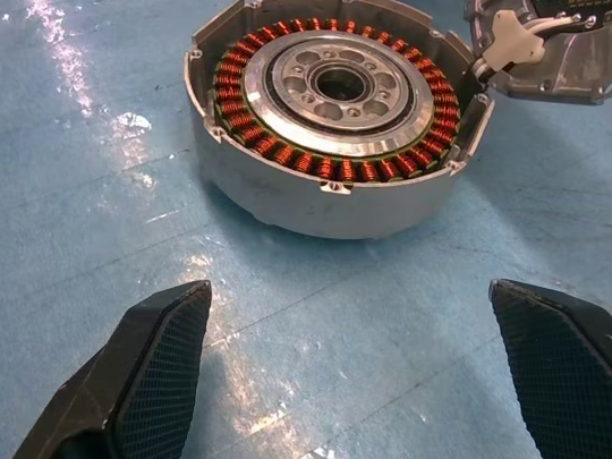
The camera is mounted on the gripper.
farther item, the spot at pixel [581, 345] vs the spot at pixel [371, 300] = the spot at pixel [371, 300]
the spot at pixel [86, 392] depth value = 2.4 inches
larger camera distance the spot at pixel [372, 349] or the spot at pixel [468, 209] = the spot at pixel [468, 209]
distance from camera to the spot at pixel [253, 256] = 5.6 inches
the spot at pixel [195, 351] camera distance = 3.6 inches
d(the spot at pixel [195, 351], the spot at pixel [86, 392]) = 1.3 inches
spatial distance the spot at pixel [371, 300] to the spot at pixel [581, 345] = 2.8 inches
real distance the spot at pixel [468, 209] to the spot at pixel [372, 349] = 2.6 inches
